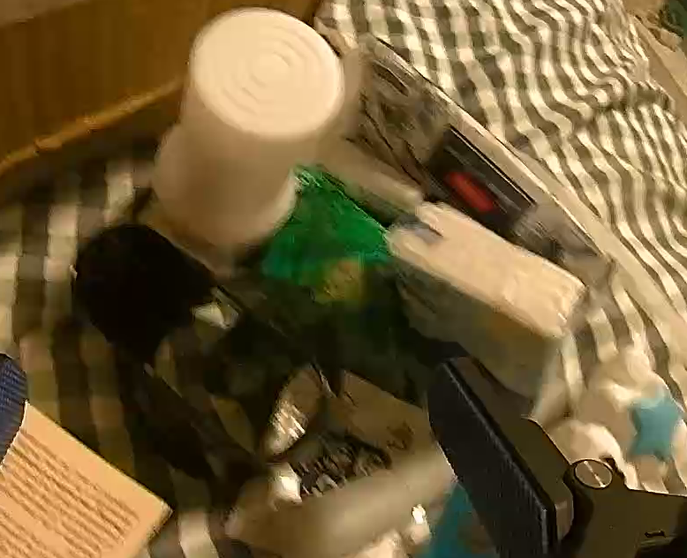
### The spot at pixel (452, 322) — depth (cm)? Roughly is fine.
Along the camera's viewing axis, the spot at pixel (452, 322) is 16 cm out.

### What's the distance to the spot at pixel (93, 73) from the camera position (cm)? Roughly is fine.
The camera sees the spot at pixel (93, 73) at a depth of 13 cm.

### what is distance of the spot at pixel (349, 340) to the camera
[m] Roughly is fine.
The spot at pixel (349, 340) has a depth from the camera of 0.18 m.

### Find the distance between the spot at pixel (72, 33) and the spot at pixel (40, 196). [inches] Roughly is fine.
The segment joining the spot at pixel (72, 33) and the spot at pixel (40, 196) has a length of 3 in.

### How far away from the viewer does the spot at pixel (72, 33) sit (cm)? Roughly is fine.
The depth of the spot at pixel (72, 33) is 11 cm.

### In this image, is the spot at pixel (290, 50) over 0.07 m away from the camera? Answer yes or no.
yes

